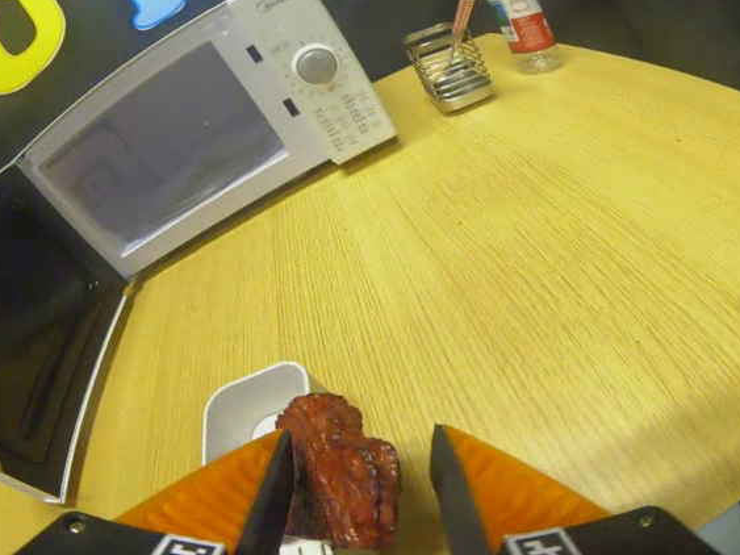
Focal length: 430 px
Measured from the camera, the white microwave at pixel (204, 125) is 0.40 m away.
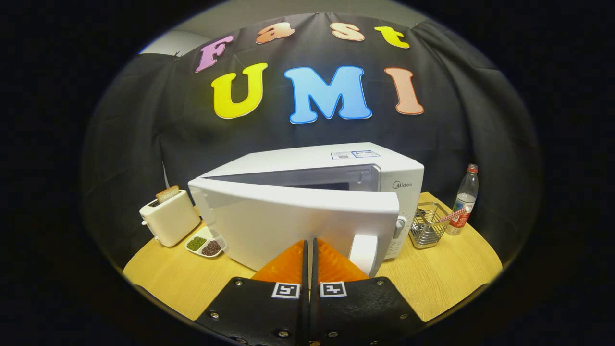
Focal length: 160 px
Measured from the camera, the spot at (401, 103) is 0.54 m away.
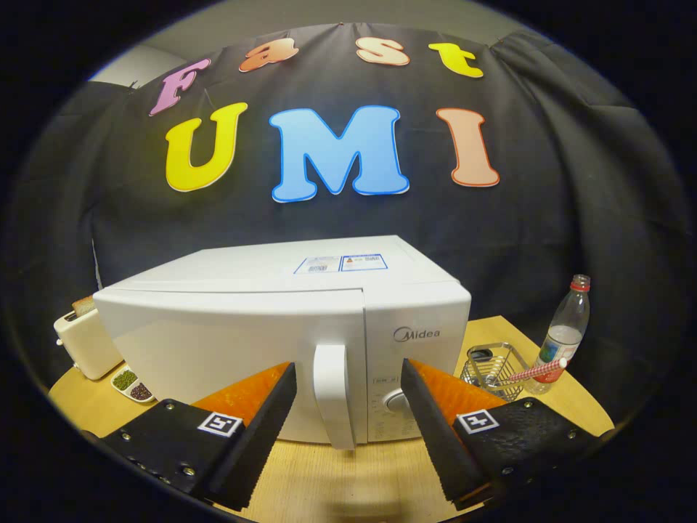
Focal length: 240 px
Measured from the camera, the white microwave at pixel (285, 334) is 0.14 m away.
